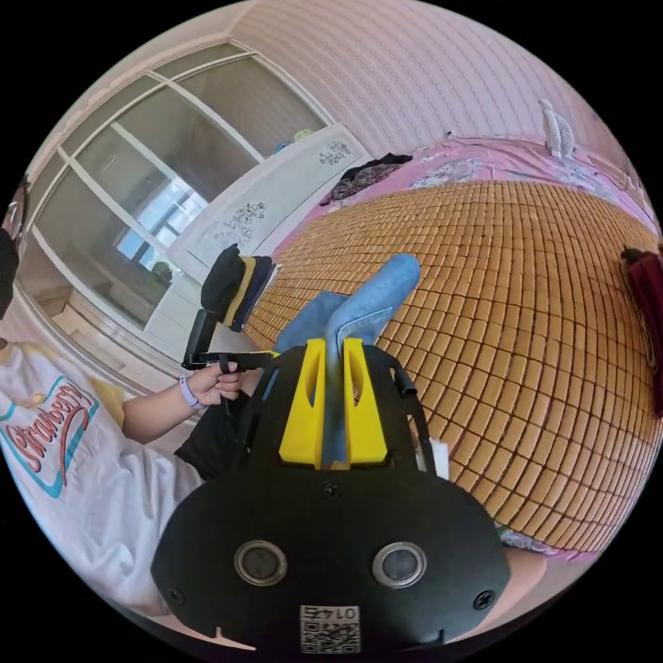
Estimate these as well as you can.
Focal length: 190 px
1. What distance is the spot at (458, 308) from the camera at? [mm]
Approximately 351 mm
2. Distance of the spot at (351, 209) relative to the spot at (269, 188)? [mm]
Approximately 830 mm
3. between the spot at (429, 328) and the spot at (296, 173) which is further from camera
The spot at (296, 173)
